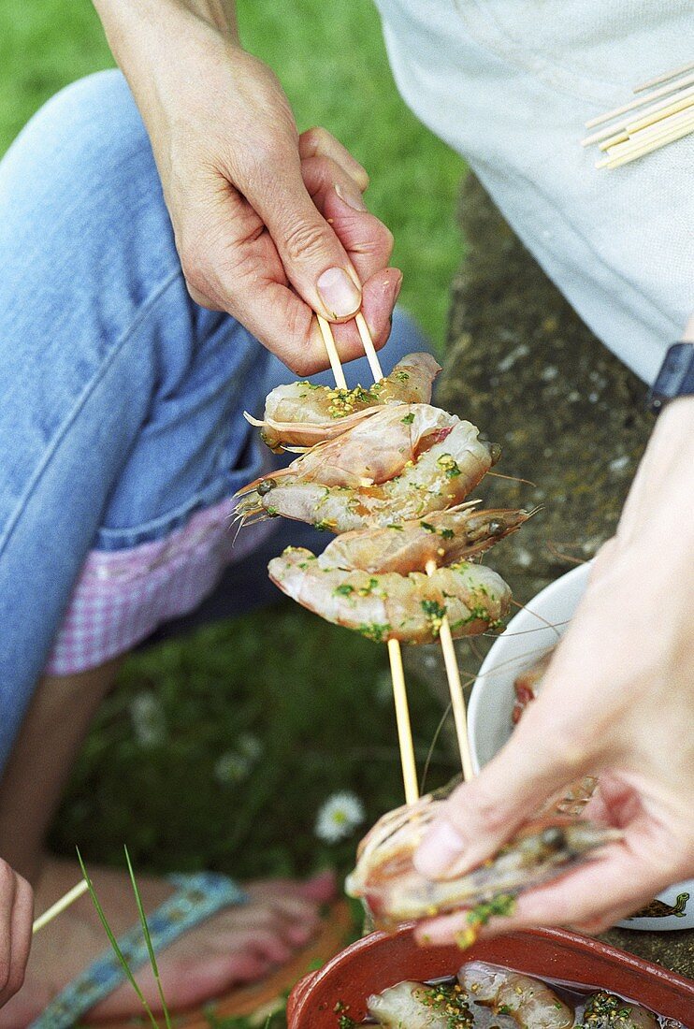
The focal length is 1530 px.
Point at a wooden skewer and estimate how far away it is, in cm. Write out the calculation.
Pixel: (391, 645)
Edges: (325, 320), (415, 798)
Size in the image = sqrt((415 - 325)^2 + (798 - 320)^2) = 486 px
True size: about 16.8 cm
Depth = focal length * true size / size in the image = 1530 * 16.8 / 486 = 52.9 cm
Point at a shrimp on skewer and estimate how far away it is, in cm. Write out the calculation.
Pixel: (474, 887)
Edges: (346, 883), (620, 837)
Size in the image = sqrt((620 - 346)^2 + (883 - 837)^2) = 278 px
True size: about 8.8 cm
Depth = focal length * true size / size in the image = 1530 * 8.8 / 278 = 48.4 cm
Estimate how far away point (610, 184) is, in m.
0.647
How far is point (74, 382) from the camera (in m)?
0.706
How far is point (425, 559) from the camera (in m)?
0.571
